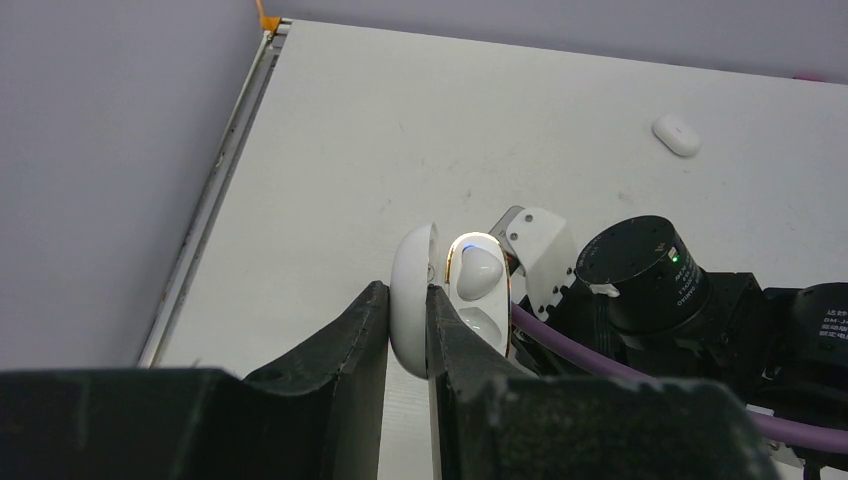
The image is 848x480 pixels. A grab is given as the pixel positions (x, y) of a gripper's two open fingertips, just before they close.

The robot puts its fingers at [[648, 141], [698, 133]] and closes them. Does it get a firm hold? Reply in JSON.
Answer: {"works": true}

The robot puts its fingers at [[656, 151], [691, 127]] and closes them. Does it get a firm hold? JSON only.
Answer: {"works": true}

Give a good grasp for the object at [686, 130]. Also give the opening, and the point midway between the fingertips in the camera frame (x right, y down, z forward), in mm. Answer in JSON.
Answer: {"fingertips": [[647, 120], [699, 159]], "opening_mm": 85, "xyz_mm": [337, -142, 576]}

